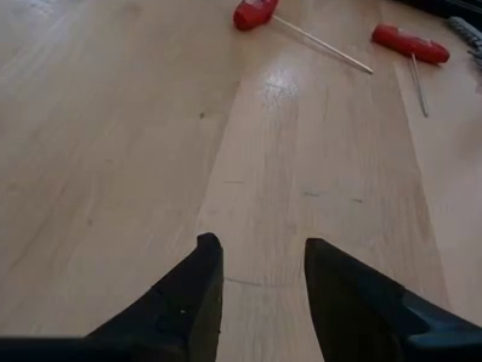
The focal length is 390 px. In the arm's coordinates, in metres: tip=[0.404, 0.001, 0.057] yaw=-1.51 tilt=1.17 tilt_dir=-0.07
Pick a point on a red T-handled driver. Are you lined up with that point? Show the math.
Red T-handled driver: at (253, 13)
Where the gripper would land, going straight down: (209, 342)
Offset right in the image ≈ 0.020 m
Offset up in the image ≈ 0.262 m
Image right, in the arm's axes = (cos(yaw), sin(yaw)) = (cos(-1.51), sin(-1.51)) = (0.061, -0.998)
Image up, in the arm's axes = (-sin(yaw), cos(yaw)) = (0.998, 0.061)
Move = offset right × image right + offset up × image up = 0.020 × (0.061, -0.998) + 0.262 × (0.998, 0.061) = (0.263, -0.004) m
Goal = tip + move = (0.404, 0.001) + (0.263, -0.004) = (0.667, -0.003) m
Distance to move = √(0.263² + (-0.004)²) = 0.263 m
Lined up (within 0.02 m)? 0.263 ≥ 0.02, so no
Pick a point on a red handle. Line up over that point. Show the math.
Red handle: at (390, 37)
Where the gripper would land, going straight down: (209, 342)
Offset right in the image ≈ 0.160 m
Offset up in the image ≈ 0.302 m
Image right, in the arm's axes = (cos(yaw), sin(yaw)) = (cos(-1.51), sin(-1.51)) = (0.061, -0.998)
Image up, in the arm's axes = (-sin(yaw), cos(yaw)) = (0.998, 0.061)
Move = offset right × image right + offset up × image up = 0.160 × (0.061, -0.998) + 0.302 × (0.998, 0.061) = (0.311, -0.141) m
Goal = tip + move = (0.404, 0.001) + (0.311, -0.141) = (0.715, -0.140) m
Distance to move = √(0.311² + (-0.141)²) = 0.341 m
Lined up before moving (within 0.02 m)? 0.341 ≥ 0.02, so no
